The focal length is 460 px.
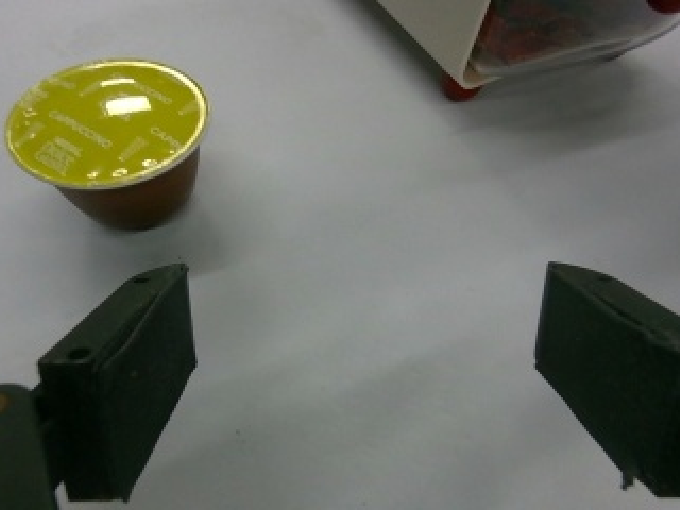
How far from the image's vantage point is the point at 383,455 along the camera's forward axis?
0.117m

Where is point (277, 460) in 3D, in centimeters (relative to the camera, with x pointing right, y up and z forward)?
(-1.6, -5.1, 11.4)

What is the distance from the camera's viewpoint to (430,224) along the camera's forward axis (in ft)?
0.535

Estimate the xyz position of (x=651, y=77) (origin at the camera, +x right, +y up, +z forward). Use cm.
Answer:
(15.6, 8.9, 23.4)

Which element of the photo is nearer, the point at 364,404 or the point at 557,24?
the point at 364,404

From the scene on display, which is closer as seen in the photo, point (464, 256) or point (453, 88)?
point (464, 256)

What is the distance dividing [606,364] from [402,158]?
0.121 metres

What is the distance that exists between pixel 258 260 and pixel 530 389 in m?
0.089

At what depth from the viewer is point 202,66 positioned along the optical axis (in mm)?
199

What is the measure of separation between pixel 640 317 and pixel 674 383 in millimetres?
12

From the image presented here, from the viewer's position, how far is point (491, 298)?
148 millimetres

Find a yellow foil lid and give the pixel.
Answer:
(107, 137)

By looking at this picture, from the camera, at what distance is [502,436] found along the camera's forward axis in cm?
12.4

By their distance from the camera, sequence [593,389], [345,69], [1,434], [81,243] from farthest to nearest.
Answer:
1. [345,69]
2. [81,243]
3. [593,389]
4. [1,434]

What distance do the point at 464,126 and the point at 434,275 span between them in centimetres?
7.8

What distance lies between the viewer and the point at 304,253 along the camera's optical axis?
150mm

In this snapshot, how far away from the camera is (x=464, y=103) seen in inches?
8.07

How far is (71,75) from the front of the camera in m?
0.132
